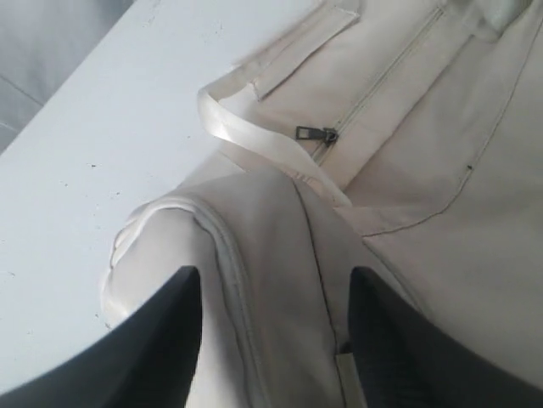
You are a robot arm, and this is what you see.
the surface at (137, 57) depth beyond the surface at (193, 368): 38cm
Euclidean the surface at (61, 171)–the surface at (137, 57): 16cm
range offset the surface at (157, 134) behind the surface at (299, 76): 9cm
the surface at (193, 368) ↔ the surface at (157, 134) distance: 35cm
the surface at (457, 45) depth (from camera): 32cm
distance between the surface at (299, 76) and the surface at (389, 225): 14cm
measured depth of the surface at (389, 225): 30cm
the surface at (61, 171) depth (from camera): 46cm
